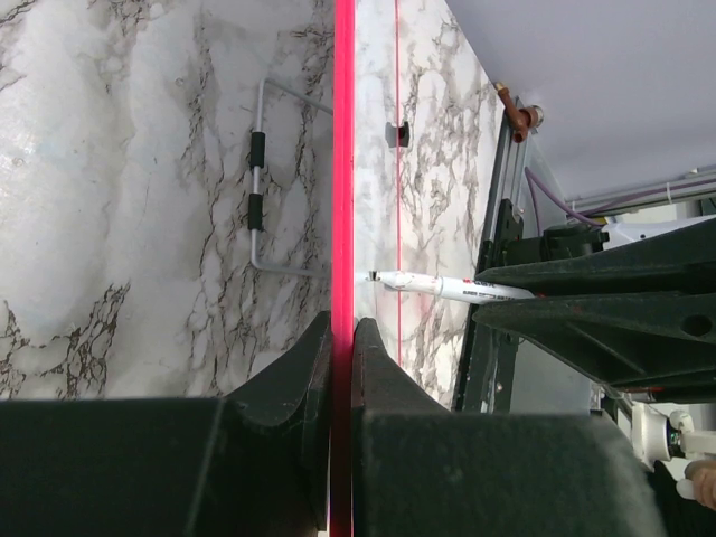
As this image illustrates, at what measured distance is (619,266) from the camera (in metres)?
0.177

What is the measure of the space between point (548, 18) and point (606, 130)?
24.7cm

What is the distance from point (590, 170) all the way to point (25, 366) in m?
0.929

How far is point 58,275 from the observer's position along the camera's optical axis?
230 millimetres

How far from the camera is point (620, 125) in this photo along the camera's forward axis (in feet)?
2.469

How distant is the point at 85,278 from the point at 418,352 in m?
0.327

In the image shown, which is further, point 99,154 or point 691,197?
point 691,197

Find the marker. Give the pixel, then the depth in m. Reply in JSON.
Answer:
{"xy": [448, 286], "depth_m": 0.189}

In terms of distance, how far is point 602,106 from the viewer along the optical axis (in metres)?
0.727

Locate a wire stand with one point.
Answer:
[256,210]

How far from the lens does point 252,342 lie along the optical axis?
1.038 ft

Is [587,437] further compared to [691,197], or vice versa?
[691,197]

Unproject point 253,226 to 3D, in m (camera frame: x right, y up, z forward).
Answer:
(-0.079, 0.035, 0.324)

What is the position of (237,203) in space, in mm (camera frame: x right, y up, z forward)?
(-90, 51, 318)

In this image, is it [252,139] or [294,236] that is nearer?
[252,139]

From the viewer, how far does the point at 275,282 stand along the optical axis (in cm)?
33.7

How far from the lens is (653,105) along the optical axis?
2.309 feet

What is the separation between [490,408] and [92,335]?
0.487 meters

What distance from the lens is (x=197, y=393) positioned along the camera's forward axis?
0.923ft
